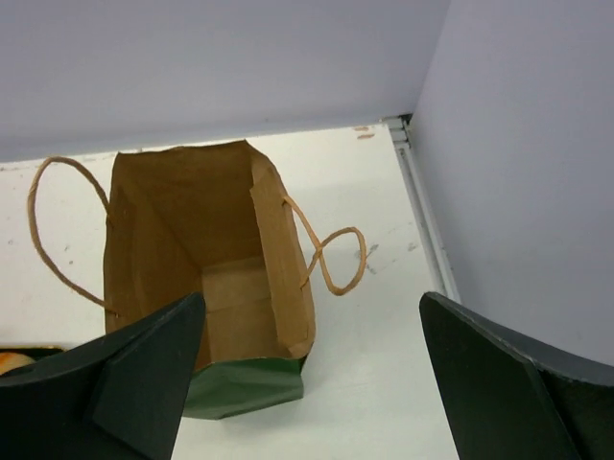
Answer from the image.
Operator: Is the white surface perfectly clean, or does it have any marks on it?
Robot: It has some small scuffs and smudges on it.
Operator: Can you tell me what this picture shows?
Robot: An open brown bag with two looped handles and a green lower part sits on a white surface near plain grey walls, with dark gripper fingers reaching in from the bottom of the view.
Operator: How much distance separates the camera from the paper bag at (182, 220)? (in mm)
Robot: 403
Operator: how much further is the spot at (421, 15) than the spot at (535, 375) from the cam
(in mm)
Robot: 458
